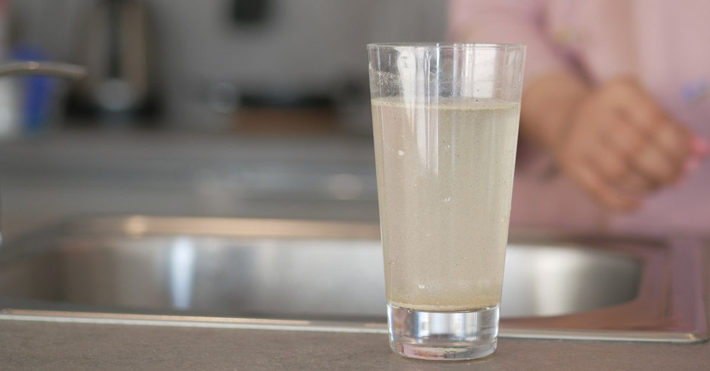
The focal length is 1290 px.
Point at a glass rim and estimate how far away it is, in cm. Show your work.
Pixel: (447, 45)
Edges: (367, 45), (525, 46)
Apparent span = sqrt((525 - 367)^2 + (46 - 45)^2) = 158 px
True span ≈ 7.5 cm
Depth = focal length * true span / apparent span = 1290 * 7.5 / 158 = 61.2 cm
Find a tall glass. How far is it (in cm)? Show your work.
Pixel: (444, 190)
Edges: (442, 358), (447, 45)
Apparent span = sqrt((447 - 442)^2 + (358 - 45)^2) = 313 px
True span ≈ 15.1 cm
Depth = focal length * true span / apparent span = 1290 * 15.1 / 313 = 62.2 cm
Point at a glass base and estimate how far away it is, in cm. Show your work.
Pixel: (442, 332)
Edges: (390, 332), (496, 334)
Apparent span = sqrt((496 - 390)^2 + (334 - 332)^2) = 106 px
True span ≈ 5.2 cm
Depth = focal length * true span / apparent span = 1290 * 5.2 / 106 = 63.3 cm
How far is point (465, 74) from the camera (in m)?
0.610
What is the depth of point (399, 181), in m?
0.628
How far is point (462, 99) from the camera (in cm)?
61.2
